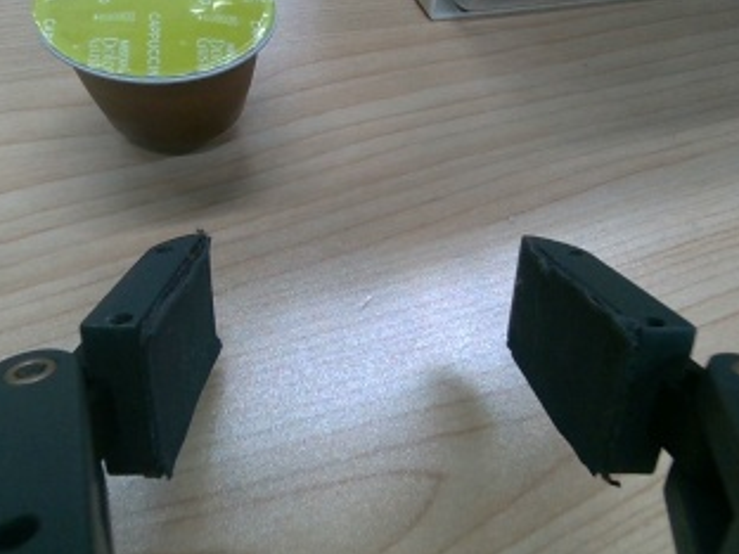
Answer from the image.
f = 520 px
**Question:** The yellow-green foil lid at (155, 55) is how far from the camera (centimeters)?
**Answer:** 10.5

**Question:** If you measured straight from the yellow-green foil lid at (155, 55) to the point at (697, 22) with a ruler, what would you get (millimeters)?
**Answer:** 218

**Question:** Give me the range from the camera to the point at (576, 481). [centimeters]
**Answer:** 11.0

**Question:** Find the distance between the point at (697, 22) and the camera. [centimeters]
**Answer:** 21.8

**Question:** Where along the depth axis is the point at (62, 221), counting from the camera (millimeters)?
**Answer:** 121

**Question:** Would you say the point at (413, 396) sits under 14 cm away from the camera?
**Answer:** Yes.

